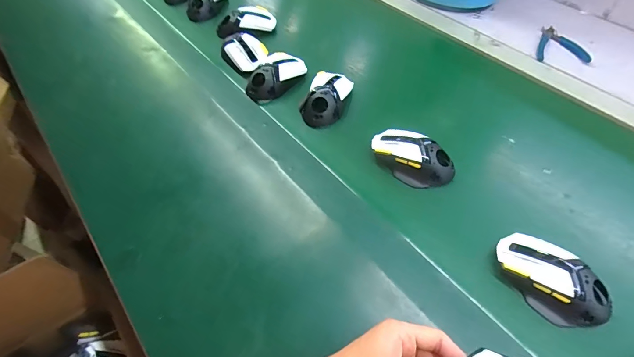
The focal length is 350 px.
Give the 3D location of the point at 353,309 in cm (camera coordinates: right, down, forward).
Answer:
(4.2, 15.0, 39.6)

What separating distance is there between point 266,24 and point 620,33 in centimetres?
68.2

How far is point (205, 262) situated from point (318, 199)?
0.162m

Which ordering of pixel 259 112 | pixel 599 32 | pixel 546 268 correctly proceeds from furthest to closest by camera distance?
pixel 599 32 → pixel 259 112 → pixel 546 268

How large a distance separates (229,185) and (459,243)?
317mm

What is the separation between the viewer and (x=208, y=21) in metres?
0.745

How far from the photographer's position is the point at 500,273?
40.4cm

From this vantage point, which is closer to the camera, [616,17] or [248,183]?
[248,183]

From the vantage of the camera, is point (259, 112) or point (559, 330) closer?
point (559, 330)

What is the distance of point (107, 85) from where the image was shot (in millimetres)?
585

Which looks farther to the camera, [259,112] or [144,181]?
[259,112]

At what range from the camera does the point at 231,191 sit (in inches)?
19.07

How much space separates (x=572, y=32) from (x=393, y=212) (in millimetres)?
544

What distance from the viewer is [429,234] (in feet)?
1.437

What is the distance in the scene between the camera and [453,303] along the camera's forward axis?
0.399 meters

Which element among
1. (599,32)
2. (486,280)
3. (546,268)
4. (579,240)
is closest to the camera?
(546,268)

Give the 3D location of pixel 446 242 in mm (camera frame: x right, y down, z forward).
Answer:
(161, 80, 432)

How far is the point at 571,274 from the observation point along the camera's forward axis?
0.358 m

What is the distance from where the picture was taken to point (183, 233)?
0.429 m

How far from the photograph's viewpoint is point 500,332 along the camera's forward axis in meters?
0.377

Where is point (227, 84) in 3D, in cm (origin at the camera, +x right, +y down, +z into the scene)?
(-16.1, -16.9, 62.2)

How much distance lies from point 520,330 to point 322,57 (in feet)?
5.211
